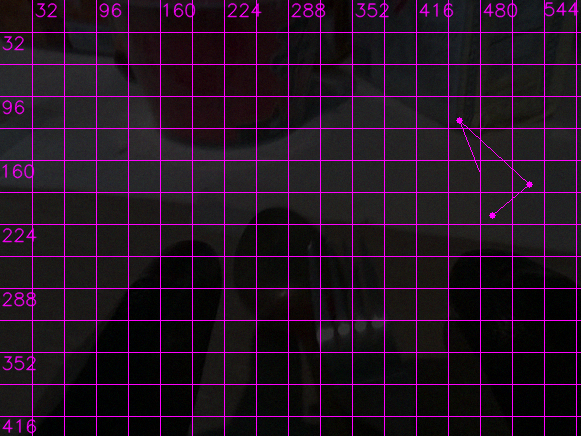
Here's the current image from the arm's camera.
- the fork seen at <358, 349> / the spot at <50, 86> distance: 337 millimetres
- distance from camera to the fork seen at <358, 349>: 140 millimetres
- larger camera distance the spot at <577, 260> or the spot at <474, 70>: the spot at <474, 70>
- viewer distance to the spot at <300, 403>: 135 millimetres
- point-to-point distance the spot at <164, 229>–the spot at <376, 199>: 101 millimetres
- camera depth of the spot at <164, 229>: 207 millimetres
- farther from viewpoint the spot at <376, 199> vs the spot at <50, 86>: the spot at <50, 86>
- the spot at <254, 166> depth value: 255 millimetres
